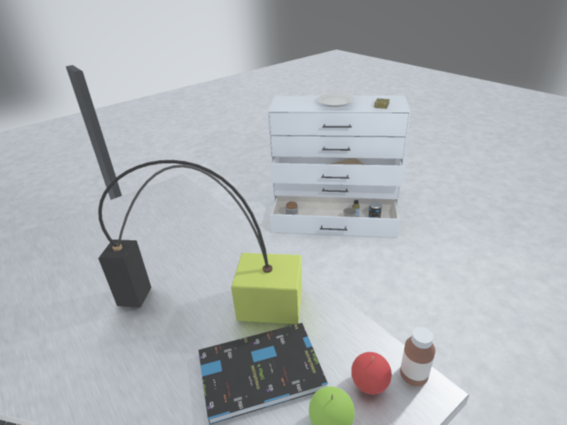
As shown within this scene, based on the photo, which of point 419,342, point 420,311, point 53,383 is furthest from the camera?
point 420,311

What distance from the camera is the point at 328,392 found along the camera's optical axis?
58.0cm

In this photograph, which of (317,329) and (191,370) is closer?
(191,370)

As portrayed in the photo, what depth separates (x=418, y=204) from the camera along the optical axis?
2625 millimetres

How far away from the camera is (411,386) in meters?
0.647

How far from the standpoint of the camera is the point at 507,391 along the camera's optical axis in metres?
1.537

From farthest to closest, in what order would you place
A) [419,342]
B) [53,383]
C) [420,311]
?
[420,311] → [53,383] → [419,342]

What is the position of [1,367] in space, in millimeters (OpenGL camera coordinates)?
(-499, -274, -712)

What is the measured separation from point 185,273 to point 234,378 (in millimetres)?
306

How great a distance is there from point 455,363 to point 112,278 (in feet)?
4.706

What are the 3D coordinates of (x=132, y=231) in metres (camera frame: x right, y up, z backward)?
(-0.387, -0.048, -1.038)

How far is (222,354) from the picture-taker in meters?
0.697

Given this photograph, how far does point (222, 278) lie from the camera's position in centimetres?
87.7

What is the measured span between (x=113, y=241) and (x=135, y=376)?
24.6 cm

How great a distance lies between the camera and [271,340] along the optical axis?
717 mm

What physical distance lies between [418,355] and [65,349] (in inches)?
24.30

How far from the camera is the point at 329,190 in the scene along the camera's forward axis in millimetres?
2414

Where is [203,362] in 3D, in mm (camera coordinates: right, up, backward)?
(-135, -255, -685)

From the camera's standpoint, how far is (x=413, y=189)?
9.123 feet

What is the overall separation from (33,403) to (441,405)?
64.7 cm

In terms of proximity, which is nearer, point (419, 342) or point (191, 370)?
point (419, 342)

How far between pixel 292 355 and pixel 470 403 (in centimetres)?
116.3

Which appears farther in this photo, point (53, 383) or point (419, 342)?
point (53, 383)
